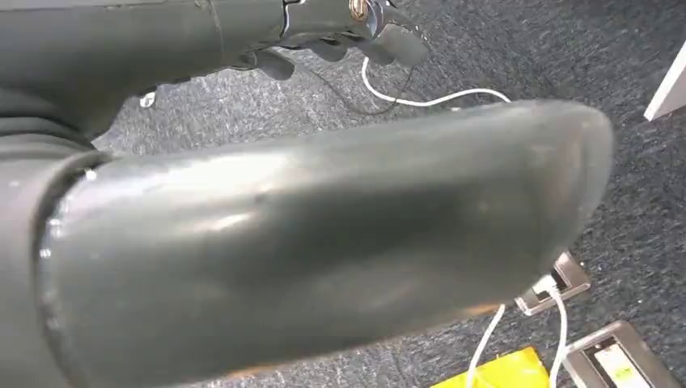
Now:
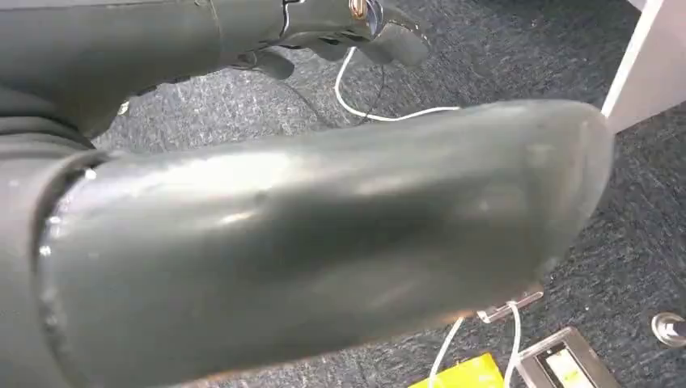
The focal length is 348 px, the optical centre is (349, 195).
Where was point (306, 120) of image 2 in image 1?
[332, 107]
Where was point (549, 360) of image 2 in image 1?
[598, 355]
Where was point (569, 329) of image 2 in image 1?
[620, 323]
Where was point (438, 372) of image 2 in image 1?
[478, 365]
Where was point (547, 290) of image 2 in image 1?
[594, 282]
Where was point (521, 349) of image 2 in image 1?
[568, 343]
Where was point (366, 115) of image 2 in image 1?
[395, 100]
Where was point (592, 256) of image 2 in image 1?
[645, 246]
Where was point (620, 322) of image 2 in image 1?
[678, 317]
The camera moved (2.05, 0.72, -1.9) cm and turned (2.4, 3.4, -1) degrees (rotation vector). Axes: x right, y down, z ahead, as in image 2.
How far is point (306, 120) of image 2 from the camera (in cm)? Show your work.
Match in image 1: (332, 107)
Lens distortion: small
Without the rotation = (332, 107) rotated by (-2.4, -3.4, 1) degrees = (313, 122)
Disparity in x = 313 - 306 = 7 px, too small to triangulate
Estimated depth ≈ 85.6 cm
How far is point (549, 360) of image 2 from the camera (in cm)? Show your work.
Match in image 1: (598, 355)
Lens distortion: small
Without the rotation = (598, 355) rotated by (-2.4, -3.4, 1) degrees = (570, 370)
Disparity in x = 570 - 549 = 21 px
Pixels from centre = 570 - 349 = 221 px
Depth = (focal length * move right - pixels from centre * move ahead) / disparity = (348 * 2.05 - 221 * (-1.9)) / 21 = (713.4 - (-419.9)) / 21 = 1133.3 / 21 = 54.0 cm
